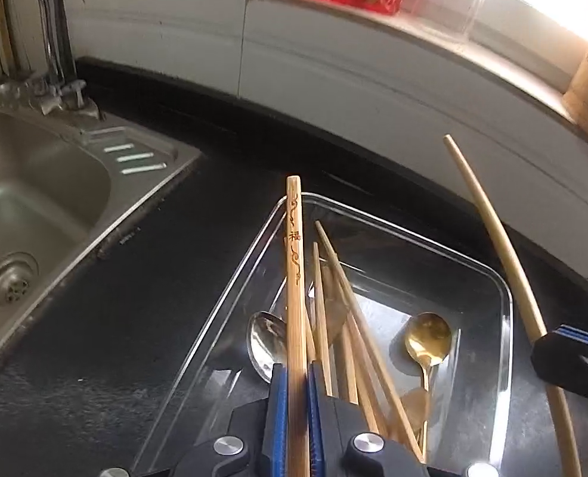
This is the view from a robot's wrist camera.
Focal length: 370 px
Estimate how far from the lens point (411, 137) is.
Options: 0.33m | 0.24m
0.33m
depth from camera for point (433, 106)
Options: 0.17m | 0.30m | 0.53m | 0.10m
0.30m
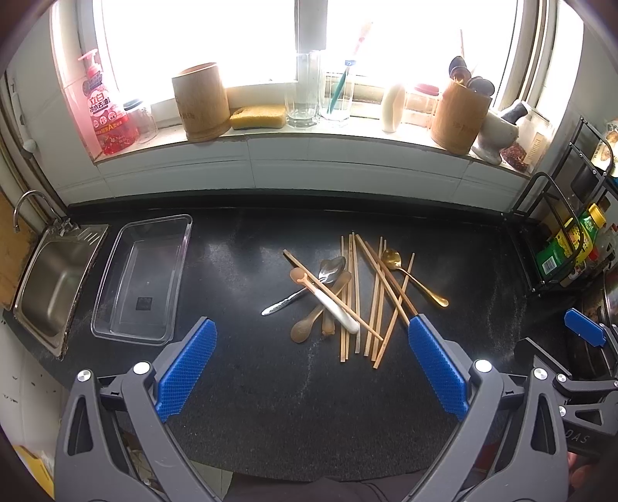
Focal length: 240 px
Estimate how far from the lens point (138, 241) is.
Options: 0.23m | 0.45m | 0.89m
0.45m
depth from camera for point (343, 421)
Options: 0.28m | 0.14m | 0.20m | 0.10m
0.28m
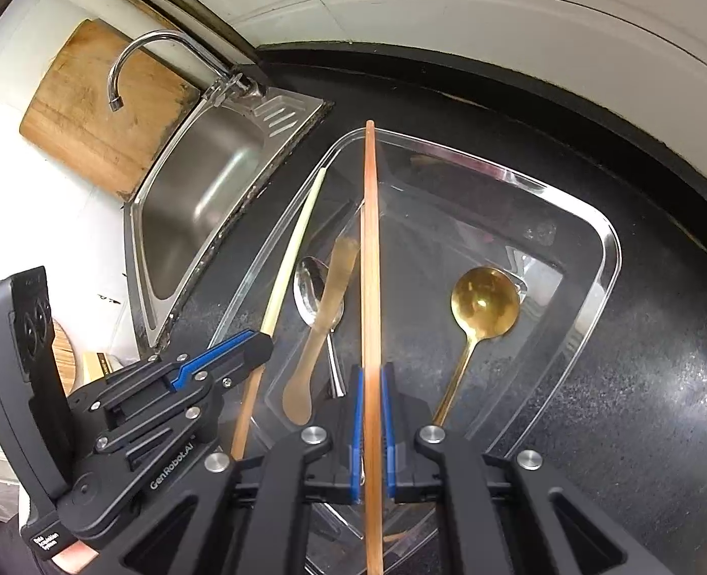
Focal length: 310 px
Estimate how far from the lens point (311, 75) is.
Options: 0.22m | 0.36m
0.36m
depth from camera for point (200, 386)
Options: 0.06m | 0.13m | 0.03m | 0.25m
0.13m
